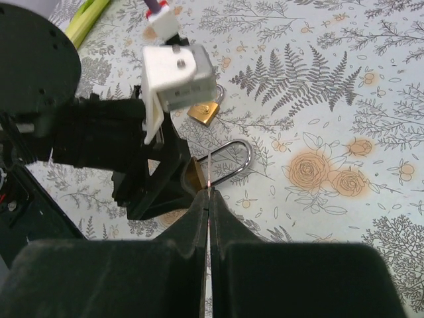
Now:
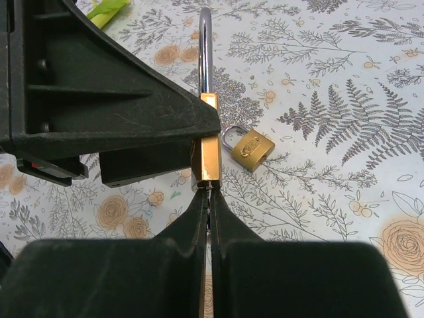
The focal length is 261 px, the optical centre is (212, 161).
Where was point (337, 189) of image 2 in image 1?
[265, 132]
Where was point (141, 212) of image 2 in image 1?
hidden
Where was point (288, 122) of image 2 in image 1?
[237, 83]
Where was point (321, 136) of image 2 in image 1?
[260, 92]
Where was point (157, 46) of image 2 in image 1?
[145, 23]
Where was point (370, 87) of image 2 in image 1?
[303, 49]
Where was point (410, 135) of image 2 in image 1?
[324, 88]
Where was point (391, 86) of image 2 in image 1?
[318, 48]
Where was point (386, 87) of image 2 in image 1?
[314, 48]
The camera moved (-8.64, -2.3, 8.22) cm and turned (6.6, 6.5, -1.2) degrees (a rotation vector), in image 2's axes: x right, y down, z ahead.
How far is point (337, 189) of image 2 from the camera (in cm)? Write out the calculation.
Match in image 1: (265, 132)
Lens distortion: small
Without the rotation = (265, 132) rotated by (-6.6, -6.5, 1.2) degrees = (235, 163)
Parallax in x = 235 − 337 = -102 px
Pixels from centre = 235 − 212 = 23 px
Depth = (focal length × move right − pixels from centre × move ahead) / parallax = (261 × (-8.64) − 23 × 8.22) / (-102) = (-2255.04 − 189.06) / (-102) = -2444.1 / (-102) = 24.0 cm
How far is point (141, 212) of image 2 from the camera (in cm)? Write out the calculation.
Match in image 1: hidden, so can't triangulate
Estimated depth ≈ 28.7 cm
